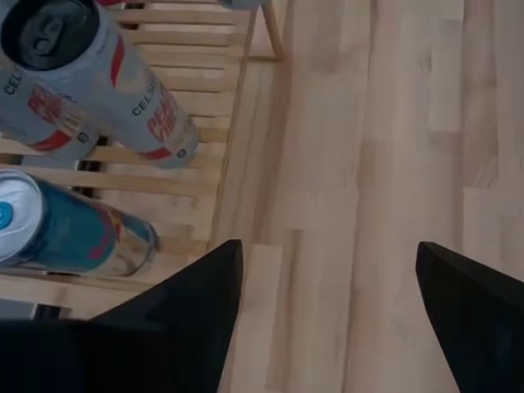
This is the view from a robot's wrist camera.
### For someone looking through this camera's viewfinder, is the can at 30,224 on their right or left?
left

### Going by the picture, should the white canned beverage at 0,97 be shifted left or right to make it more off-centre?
left

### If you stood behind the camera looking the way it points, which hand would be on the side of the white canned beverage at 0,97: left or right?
left

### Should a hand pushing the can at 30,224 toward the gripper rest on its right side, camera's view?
no

